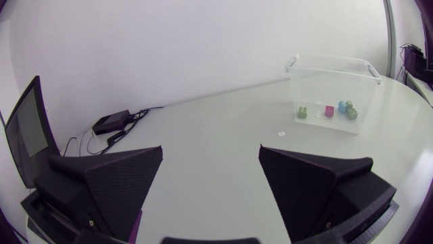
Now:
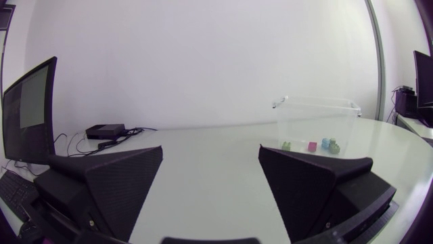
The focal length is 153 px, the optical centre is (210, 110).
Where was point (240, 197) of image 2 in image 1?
[261, 181]
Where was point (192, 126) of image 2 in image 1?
[198, 96]
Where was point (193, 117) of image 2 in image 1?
[198, 86]
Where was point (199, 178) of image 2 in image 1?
[216, 162]
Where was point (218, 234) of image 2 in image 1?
[243, 227]
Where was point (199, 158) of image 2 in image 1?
[212, 136]
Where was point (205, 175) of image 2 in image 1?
[221, 158]
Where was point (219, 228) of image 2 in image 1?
[243, 221]
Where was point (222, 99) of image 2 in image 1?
[225, 62]
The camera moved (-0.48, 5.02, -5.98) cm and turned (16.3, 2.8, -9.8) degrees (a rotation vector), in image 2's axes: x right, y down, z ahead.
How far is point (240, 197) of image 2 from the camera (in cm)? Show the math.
Same point in image 1: (261, 181)
Lens distortion: too large to triangulate
Depth by eye ~ 29.9 cm
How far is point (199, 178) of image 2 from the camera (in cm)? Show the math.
Same point in image 1: (216, 162)
Lens distortion: too large to triangulate
Depth by eye ~ 38.6 cm
